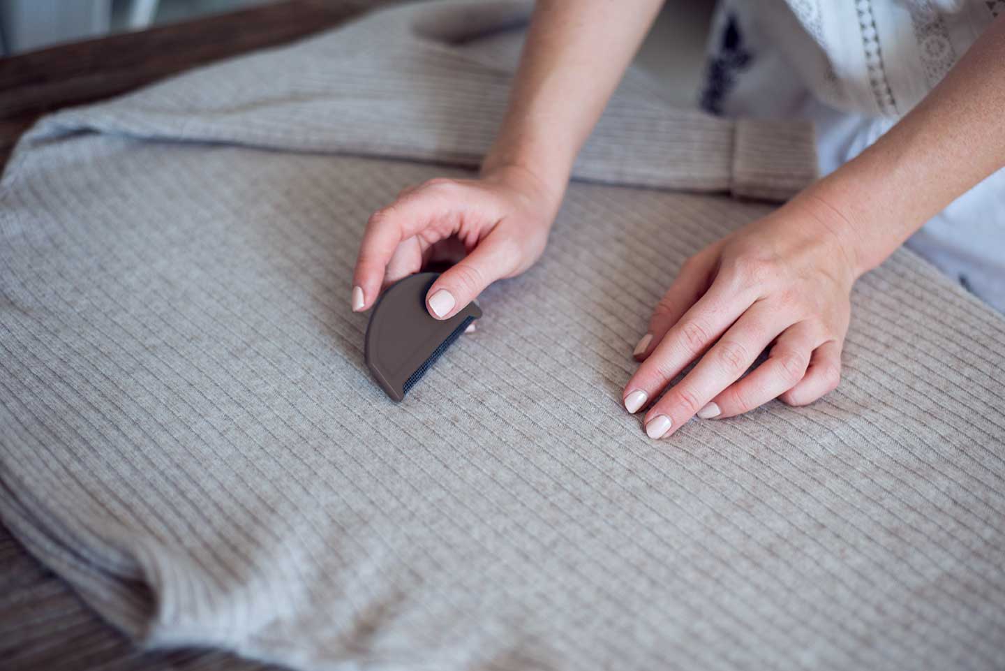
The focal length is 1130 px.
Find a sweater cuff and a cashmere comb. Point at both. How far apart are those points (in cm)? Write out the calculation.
Sweater cuff: at (772, 159), depth ~ 75.2 cm
Cashmere comb: at (409, 334), depth ~ 63.6 cm
Difference across the image ~ 26.0 cm
Depth difference = 75.2 - 63.6 = 11.6 cm
Straight-line distance = sqrt(difference across the image**2 + depth difference**2) = sqrt(26.0**2 + 11.6**2) = 28.5 cm
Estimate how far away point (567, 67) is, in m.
0.733
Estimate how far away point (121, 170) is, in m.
0.773
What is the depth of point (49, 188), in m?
0.754
